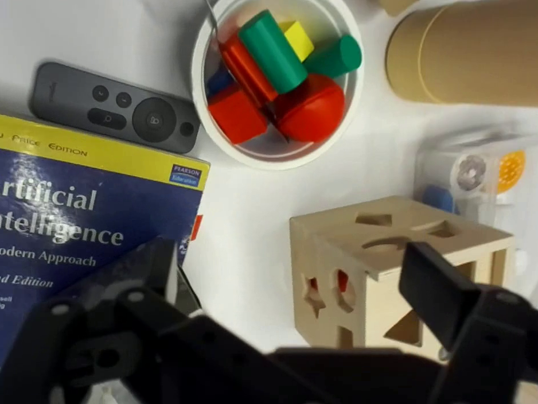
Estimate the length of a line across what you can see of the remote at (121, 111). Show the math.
Actual span ≈ 14.1 cm
Opposite edges: (34, 86), (196, 133)
Span in the image = √((196 − 34)² + (133 − 86)²) = 169 px
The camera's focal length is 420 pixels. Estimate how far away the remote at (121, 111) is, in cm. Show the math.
Distance from the camera = focal length × actual span / span in the image = 420 × 14.1 / 169 = 35.0 cm
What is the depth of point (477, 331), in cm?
9.3
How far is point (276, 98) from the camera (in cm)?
36.7
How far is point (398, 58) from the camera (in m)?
0.418
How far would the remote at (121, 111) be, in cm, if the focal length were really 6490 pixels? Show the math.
Distance from the camera = focal length × actual span / span in the image = 6490 × 14.1 / 169 = 541.5 cm
